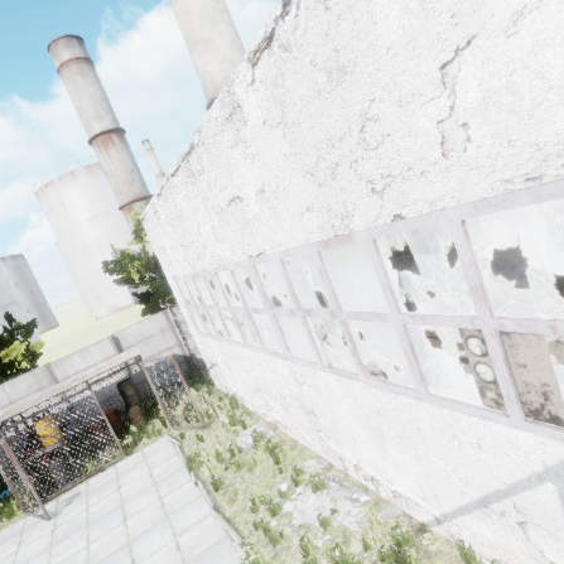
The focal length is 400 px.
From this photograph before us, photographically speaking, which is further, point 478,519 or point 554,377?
point 478,519

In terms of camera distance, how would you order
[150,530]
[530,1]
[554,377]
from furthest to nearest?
[150,530], [554,377], [530,1]

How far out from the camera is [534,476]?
14.5 ft

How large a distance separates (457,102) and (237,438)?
1120cm

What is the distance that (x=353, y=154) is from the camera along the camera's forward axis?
15.7 ft

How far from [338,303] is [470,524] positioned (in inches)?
145

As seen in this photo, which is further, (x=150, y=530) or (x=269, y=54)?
(x=150, y=530)

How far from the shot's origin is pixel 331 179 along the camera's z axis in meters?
5.32

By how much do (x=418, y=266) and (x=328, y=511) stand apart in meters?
7.27

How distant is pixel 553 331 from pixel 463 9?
2718 millimetres

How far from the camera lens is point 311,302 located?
19873mm

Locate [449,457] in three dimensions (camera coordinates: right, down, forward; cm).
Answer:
(229, 242, 555)

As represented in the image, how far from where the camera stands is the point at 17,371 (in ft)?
60.6

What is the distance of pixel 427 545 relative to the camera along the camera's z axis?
21.2 feet

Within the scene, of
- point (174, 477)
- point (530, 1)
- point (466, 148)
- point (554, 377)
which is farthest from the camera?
point (174, 477)

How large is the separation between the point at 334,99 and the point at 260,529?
8.05 metres

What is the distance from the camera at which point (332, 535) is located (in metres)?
7.33

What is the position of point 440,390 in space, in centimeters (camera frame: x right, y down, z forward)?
(252, 175, 652)

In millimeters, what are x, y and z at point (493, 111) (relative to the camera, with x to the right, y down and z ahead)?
(1648, -1324, 3334)

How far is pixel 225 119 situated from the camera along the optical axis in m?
7.04

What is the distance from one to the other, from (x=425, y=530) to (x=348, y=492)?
5.71 feet

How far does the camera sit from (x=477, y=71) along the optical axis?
3.32 metres

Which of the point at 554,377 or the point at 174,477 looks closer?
the point at 554,377
